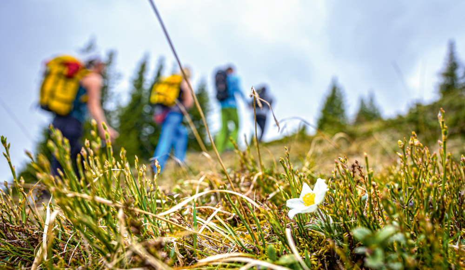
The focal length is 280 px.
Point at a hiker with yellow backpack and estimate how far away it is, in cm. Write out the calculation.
Location: (73, 99)
Edges: (71, 56), (75, 170)
Span in pixels = √((75 - 71)² + (170 - 56)²) = 114 px
Actual span ≈ 126.6 cm
Distance from the camera = focal length × actual span / span in pixels = 280 × 126.6 / 114 = 310.9 cm
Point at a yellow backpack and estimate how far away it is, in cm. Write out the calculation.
Location: (61, 84)
Edges: (51, 111), (71, 56)
Span in pixels = √((71 - 51)² + (111 - 56)²) = 59 px
Actual span ≈ 64.8 cm
Distance from the camera = focal length × actual span / span in pixels = 280 × 64.8 / 59 = 307.5 cm
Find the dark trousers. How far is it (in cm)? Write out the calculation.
Location: (71, 136)
Edges: (62, 171), (69, 116)
Span in pixels = √((69 - 62)² + (171 - 116)²) = 55 px
Actual span ≈ 60.4 cm
Distance from the camera = focal length × actual span / span in pixels = 280 × 60.4 / 55 = 307.5 cm
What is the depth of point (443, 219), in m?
1.204
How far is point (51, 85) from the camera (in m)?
3.039
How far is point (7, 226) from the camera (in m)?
1.440
